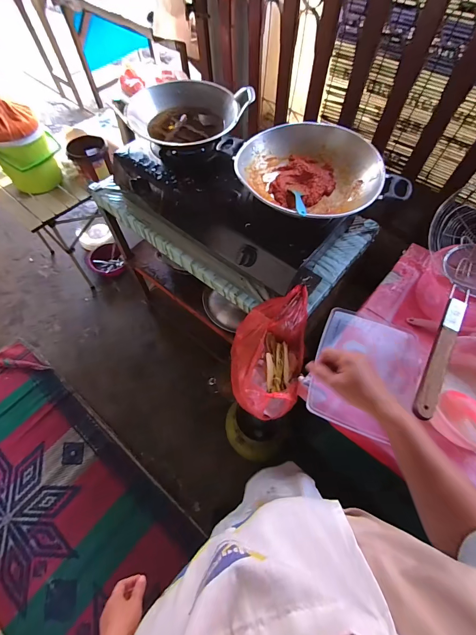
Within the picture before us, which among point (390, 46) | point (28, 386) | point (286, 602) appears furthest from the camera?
point (28, 386)

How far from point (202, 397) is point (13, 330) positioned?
1.03 metres

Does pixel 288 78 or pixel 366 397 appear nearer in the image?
pixel 366 397

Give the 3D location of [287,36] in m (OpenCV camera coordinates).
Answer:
(0.184, -1.037, 1.060)

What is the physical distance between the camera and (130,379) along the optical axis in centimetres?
140.4

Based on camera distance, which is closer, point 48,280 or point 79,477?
point 79,477

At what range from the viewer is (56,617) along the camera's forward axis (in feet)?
3.22

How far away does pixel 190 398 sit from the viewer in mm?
1299

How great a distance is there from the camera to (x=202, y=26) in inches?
50.61

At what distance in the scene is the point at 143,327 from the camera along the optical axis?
5.064 ft

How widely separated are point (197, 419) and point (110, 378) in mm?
487

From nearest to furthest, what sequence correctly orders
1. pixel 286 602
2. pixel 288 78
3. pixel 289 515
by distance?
pixel 286 602 < pixel 289 515 < pixel 288 78

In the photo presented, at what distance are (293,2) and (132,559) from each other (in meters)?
1.93

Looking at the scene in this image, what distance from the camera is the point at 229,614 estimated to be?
201mm

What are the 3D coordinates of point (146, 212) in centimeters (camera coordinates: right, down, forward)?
(-27.7, -31.9, 87.1)

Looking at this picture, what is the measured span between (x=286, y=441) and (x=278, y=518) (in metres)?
0.82

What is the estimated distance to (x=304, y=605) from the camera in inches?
7.40

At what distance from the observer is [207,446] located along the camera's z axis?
1205 mm

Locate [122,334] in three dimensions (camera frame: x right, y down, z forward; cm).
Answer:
(-60.8, 9.1, 151.9)

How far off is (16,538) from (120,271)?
1240 millimetres

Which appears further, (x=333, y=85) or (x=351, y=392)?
(x=333, y=85)

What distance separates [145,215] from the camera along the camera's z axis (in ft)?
2.88

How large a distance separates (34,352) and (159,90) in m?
1.25
